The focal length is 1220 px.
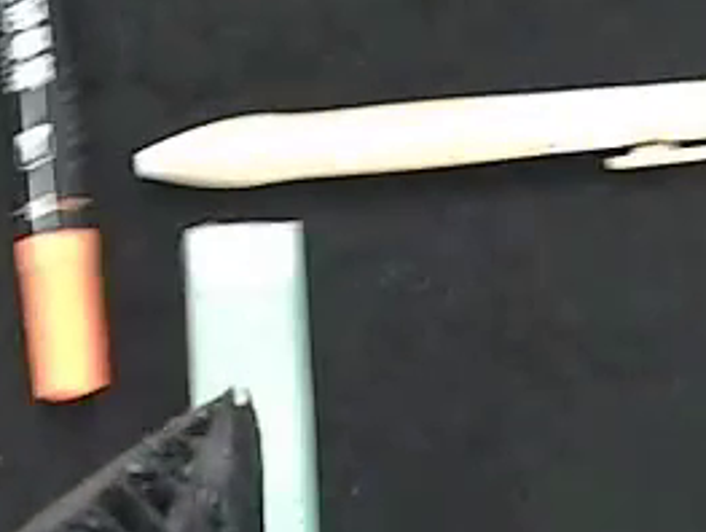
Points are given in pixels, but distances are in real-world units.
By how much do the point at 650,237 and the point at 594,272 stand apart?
0.013 meters

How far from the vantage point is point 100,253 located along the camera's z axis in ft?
0.662

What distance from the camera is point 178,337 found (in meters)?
0.203

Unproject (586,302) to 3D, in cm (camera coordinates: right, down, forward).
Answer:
(4.3, 0.7, 22.2)

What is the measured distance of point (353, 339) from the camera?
0.691 feet

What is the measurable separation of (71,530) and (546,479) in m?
0.122

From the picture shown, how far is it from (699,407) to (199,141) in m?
0.103

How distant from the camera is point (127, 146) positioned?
0.674 feet

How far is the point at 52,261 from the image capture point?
0.192 metres

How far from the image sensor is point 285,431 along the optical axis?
20.4cm

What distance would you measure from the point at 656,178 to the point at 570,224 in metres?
0.020

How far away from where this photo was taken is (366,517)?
0.207 meters

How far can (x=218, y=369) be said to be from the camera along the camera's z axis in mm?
203

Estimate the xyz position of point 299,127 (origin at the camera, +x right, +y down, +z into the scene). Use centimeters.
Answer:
(-0.9, -2.4, 20.8)

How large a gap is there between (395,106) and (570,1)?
0.042 meters

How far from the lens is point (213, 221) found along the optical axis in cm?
20.7

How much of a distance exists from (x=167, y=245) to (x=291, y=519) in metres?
0.050

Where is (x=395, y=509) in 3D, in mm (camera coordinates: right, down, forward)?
(7, 42, 208)
